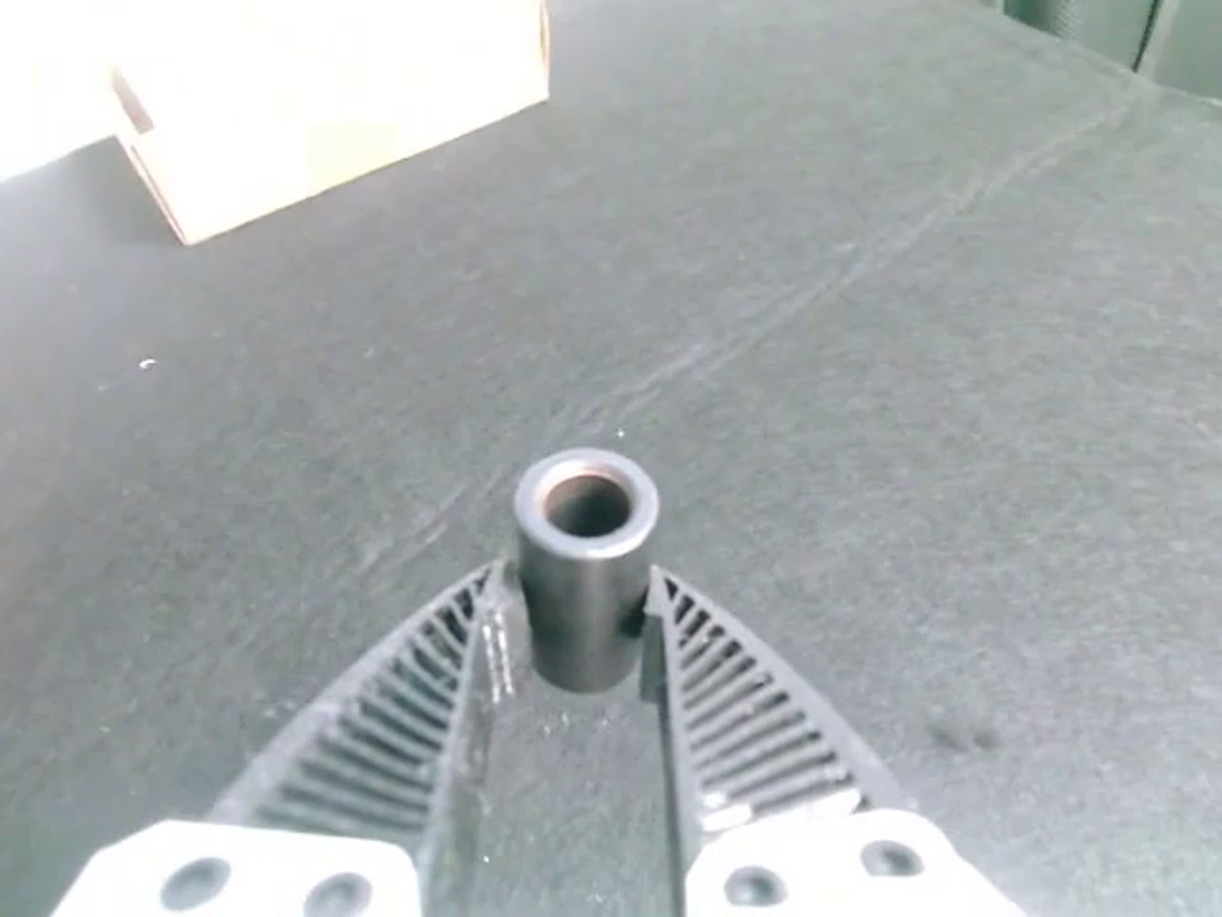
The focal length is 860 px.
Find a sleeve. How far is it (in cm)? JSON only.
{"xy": [587, 554], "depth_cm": 10.9}
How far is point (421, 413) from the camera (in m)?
0.315
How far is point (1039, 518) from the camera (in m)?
0.276
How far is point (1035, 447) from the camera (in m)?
0.293
